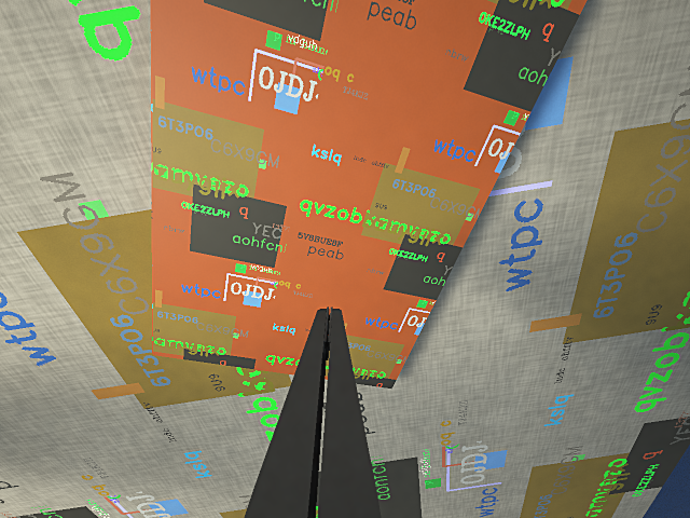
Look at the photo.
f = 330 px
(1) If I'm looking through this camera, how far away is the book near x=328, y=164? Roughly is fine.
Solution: Roughly 16 centimetres.
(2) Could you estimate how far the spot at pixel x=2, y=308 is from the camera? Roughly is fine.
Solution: Roughly 21 centimetres.
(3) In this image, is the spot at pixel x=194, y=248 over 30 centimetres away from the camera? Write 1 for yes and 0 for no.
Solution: 0
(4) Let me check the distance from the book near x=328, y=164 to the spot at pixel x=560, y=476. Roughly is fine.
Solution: Roughly 41 centimetres.
